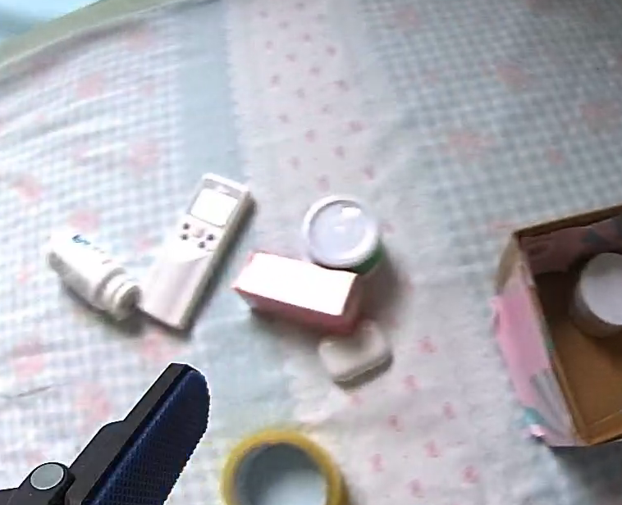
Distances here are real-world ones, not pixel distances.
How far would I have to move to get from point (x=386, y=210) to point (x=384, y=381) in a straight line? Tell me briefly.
Roughly 164 mm.
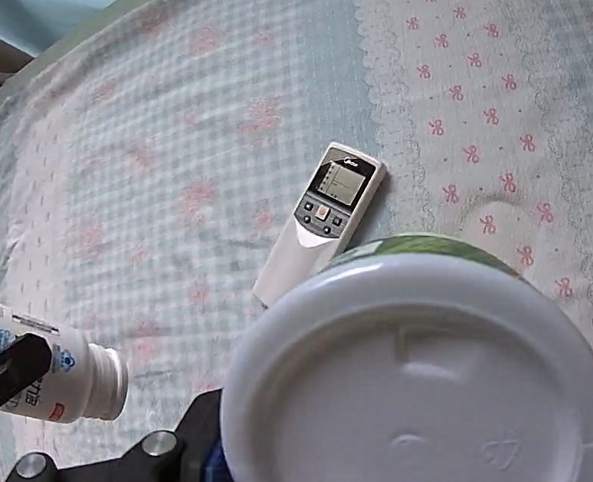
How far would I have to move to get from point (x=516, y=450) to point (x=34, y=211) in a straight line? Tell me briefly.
Roughly 717 mm.
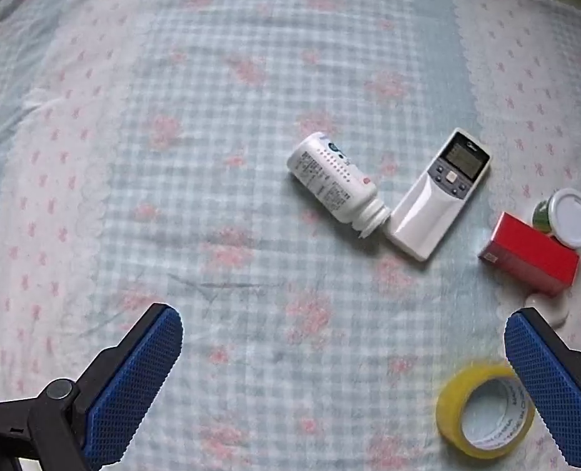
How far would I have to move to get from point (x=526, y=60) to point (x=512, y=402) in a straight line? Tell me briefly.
Roughly 456 mm.
